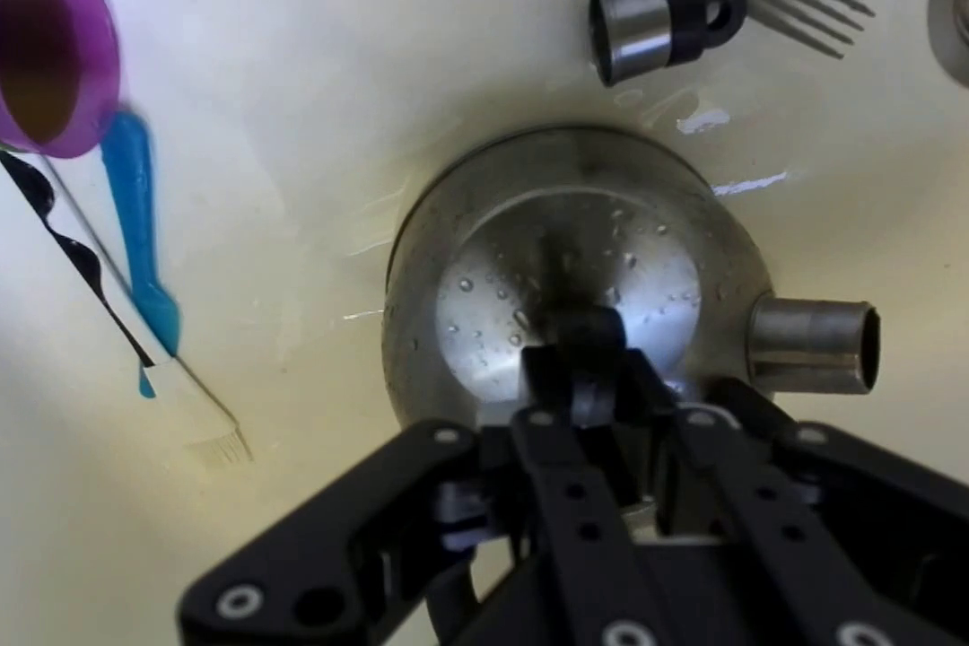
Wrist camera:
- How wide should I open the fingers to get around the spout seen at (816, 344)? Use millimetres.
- 44mm.
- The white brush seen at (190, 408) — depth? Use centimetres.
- 40.2cm.
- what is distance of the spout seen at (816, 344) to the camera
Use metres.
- 0.213m.
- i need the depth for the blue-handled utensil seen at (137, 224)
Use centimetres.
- 34.2cm.
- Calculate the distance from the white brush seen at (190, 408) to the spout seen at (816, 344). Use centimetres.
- 34.0cm.
